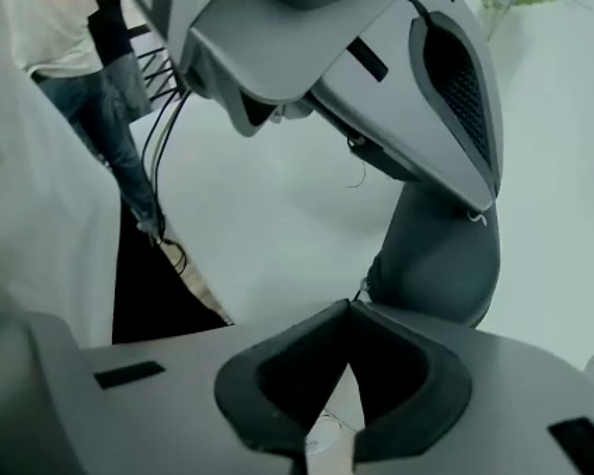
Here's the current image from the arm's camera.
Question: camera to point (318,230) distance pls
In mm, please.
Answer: 167 mm

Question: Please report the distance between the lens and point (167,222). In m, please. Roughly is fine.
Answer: 0.19 m

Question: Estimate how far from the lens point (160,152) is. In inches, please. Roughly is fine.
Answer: 10 in

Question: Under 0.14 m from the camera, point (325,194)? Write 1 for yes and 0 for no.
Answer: 0

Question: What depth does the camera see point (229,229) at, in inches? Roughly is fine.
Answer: 7 in

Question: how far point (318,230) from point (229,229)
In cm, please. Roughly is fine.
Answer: 7 cm

